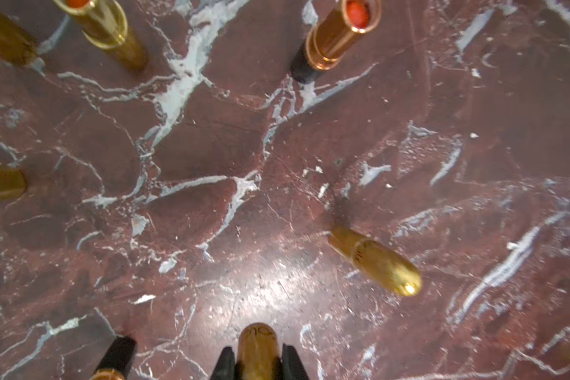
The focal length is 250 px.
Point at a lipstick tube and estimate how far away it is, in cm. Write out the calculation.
Location: (332, 36)
Edges: (321, 21), (347, 49)
Size in pixels = sqrt((347 - 321)**2 + (49 - 21)**2) = 38 px
Actual size ~ 1.7 cm
Depth = focal length * actual size / size in pixels = 250 * 1.7 / 38 = 11.2 cm
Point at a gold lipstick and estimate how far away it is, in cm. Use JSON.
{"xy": [388, 268], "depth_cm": 12.4}
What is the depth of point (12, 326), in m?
0.161
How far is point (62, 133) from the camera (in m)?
0.144
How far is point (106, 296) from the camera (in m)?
0.166
